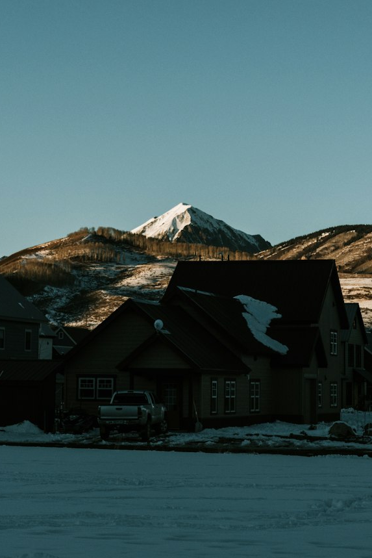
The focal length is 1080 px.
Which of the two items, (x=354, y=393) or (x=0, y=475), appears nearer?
(x=0, y=475)

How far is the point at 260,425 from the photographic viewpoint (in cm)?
5392

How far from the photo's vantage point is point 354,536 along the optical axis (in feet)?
52.9

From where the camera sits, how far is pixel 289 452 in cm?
3617

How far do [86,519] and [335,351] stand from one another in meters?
47.4

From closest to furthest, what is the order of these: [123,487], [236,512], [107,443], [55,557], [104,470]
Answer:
[55,557] → [236,512] → [123,487] → [104,470] → [107,443]

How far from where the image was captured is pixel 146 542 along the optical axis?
15.3m

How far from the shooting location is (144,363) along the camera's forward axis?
4946 cm

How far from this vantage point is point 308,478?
26315 millimetres

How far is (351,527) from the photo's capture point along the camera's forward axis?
1729cm

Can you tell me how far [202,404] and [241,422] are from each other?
14.5ft

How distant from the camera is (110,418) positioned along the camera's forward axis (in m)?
42.6

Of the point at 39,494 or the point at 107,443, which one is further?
the point at 107,443

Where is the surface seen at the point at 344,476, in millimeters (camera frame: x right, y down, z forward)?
(3914, 4869, 27066)

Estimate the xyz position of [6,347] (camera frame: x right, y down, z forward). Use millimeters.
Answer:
(-11526, 4366, 69365)

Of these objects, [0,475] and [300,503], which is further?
[0,475]

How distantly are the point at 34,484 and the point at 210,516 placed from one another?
6.98 metres

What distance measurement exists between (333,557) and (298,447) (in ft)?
79.7

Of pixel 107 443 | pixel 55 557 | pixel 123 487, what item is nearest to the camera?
pixel 55 557

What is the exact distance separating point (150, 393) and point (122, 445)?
26.4ft

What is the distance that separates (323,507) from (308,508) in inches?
20.7

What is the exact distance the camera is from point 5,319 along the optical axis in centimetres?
6868

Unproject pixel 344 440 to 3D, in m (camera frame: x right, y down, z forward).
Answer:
(6.28, 6.39, 43.30)
